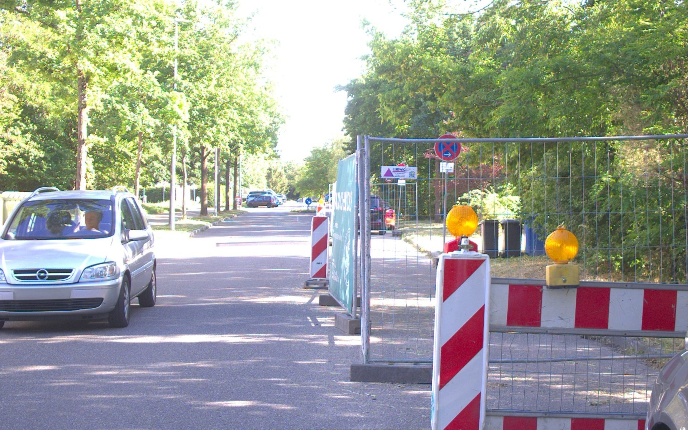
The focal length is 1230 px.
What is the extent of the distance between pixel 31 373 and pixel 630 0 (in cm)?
1067

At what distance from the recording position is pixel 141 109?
46.3m

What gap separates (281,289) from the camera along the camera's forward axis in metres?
19.7

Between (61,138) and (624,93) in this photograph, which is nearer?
(624,93)

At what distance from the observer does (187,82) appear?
46.1 meters

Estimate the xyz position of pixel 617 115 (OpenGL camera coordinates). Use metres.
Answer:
(4.15, 1.42, -18.45)

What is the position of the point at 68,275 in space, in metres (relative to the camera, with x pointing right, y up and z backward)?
(-3.10, -0.73, -13.94)

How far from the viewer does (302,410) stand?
8.71m

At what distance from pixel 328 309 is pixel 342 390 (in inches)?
264

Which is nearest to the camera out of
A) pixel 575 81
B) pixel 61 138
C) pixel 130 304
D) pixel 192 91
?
pixel 130 304

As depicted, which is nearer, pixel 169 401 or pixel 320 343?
pixel 169 401

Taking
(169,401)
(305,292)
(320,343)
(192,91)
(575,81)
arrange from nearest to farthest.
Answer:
(169,401) < (320,343) < (575,81) < (305,292) < (192,91)

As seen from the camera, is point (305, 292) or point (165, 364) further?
point (305, 292)

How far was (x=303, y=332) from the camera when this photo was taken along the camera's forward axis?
13684mm

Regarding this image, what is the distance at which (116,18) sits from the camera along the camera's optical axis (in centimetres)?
3020

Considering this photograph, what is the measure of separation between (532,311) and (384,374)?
10.2 feet

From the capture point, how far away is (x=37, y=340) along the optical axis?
13.2 metres

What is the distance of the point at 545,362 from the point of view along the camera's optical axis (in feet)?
38.6

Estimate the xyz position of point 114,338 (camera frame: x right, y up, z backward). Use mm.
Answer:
(-2471, -1376, -13323)

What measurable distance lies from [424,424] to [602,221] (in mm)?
11592

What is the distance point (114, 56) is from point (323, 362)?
2381cm

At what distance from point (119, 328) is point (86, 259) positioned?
89 cm

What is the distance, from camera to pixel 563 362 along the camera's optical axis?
11.8 metres
